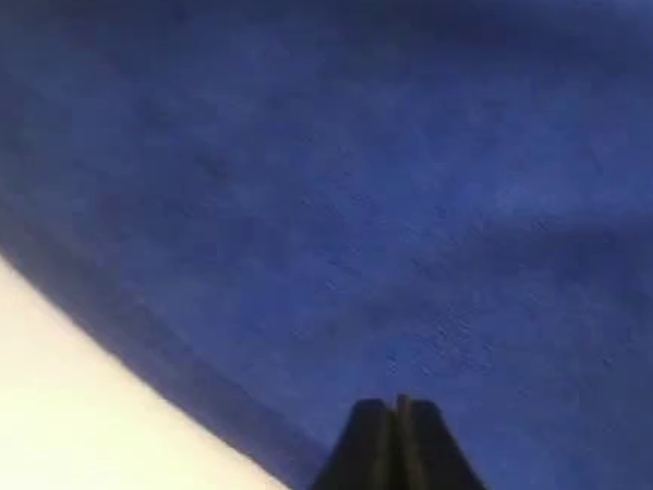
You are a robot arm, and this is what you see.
What's the distance to the surface at (x=65, y=324) from the camera position?

19.3 cm.

Find the depth of the surface at (x=50, y=451).

19.2 cm.

Please tell me the depth of the surface at (x=273, y=483) as seen from the camera.

19.9 cm.

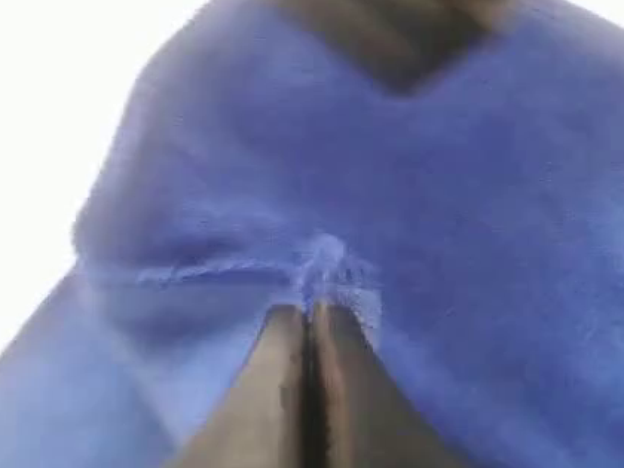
What's the distance to the surface at (x=483, y=336) from the camera position?

21.4 cm.

Find the depth of the surface at (x=529, y=146).

23.3 cm.

Please tell me the depth of the surface at (x=508, y=290) as seen from the camera.

21.7 cm.

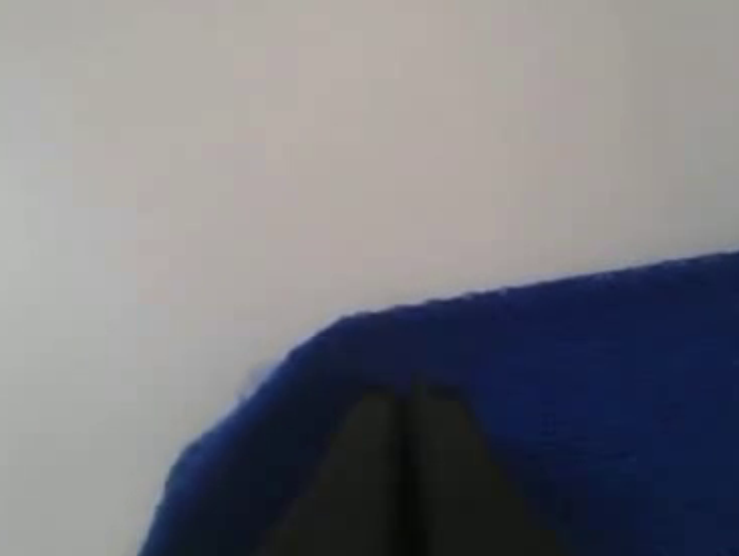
What's the distance to the surface at (x=141, y=270) from the camera position?

15.3 cm.

Find the depth of the surface at (x=506, y=554).

8.2 cm.

Please tell me the depth of the surface at (x=502, y=79) as seen from the camera.

15.6 cm.

